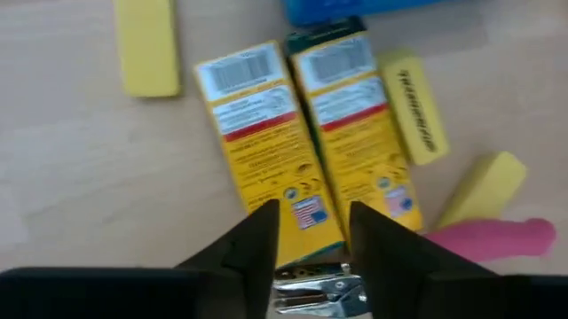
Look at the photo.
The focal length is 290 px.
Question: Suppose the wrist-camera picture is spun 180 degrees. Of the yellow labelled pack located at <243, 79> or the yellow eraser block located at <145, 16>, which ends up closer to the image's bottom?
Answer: the yellow eraser block

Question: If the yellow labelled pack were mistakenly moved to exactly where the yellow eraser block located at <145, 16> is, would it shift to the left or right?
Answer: left

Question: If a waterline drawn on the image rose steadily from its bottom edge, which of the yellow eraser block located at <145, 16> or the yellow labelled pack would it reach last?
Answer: the yellow eraser block

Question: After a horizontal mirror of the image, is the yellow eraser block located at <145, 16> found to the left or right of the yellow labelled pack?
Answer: right

